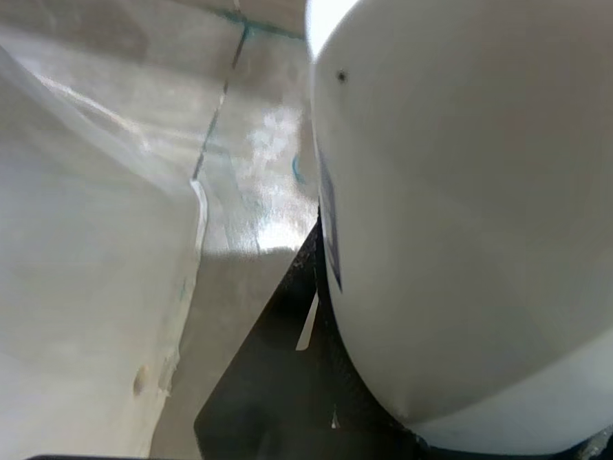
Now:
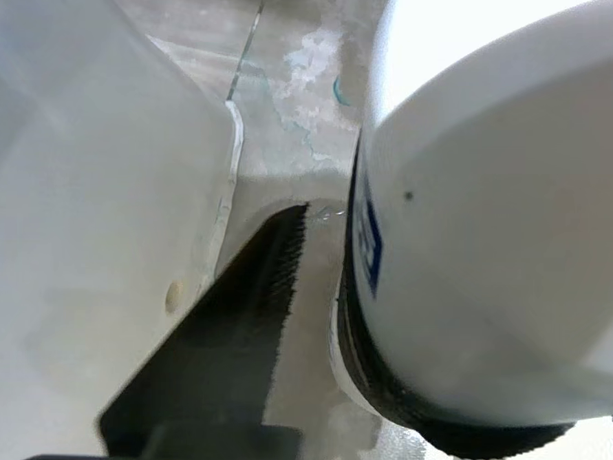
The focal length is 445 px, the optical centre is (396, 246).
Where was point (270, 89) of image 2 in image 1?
[233, 168]
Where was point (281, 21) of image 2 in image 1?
[245, 100]
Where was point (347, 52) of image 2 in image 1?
[305, 130]
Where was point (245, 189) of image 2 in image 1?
[208, 265]
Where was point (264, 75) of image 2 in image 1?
[228, 154]
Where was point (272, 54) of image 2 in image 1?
[235, 133]
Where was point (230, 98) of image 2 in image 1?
[195, 178]
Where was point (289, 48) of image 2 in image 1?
[252, 127]
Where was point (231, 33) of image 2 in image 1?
[197, 112]
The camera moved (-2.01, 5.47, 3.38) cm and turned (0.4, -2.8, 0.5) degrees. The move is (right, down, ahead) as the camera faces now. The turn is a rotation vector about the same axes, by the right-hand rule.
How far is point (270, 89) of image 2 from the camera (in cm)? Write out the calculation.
Match in image 1: (233, 168)
Lens distortion: small
Corrected for the turn = (233, 168) rotated by (-0.4, 2.8, -0.5) degrees = (257, 174)
Shift in y = 174 − 89 = 85 px
Pixels from centre = 174 − 246 = -72 px
Depth = (focal length × move down − pixels from centre × move ahead) / shift = (445 × 5.47 − (-72) × 3.38) / 85 = (2434.15 − (-243.36)) / 85 = 2677.51 / 85 = 31.5 cm
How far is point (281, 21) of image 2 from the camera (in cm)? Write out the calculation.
Match in image 1: (245, 100)
Lens distortion: small
Corrected for the turn = (245, 100) rotated by (-0.4, 2.8, -0.5) degrees = (268, 107)
Shift in y = 107 − 21 = 86 px
Pixels from centre = 107 − 246 = -139 px
Depth = (focal length × move down − pixels from centre × move ahead) / shift = (445 × 5.47 − (-139) × 3.38) / 86 = (2434.15 − (-469.82)) / 86 = 2903.97 / 86 = 33.8 cm
